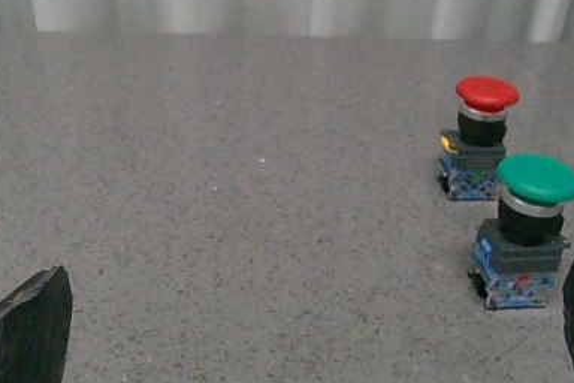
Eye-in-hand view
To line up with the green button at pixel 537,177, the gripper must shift right.
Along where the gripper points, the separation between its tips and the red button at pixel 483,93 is 253 mm.
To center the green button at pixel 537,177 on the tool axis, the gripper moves 123 mm right and 81 mm down.
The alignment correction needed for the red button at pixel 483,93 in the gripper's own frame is 131 mm right and 81 mm down.
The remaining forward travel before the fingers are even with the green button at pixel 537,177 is 156 mm.
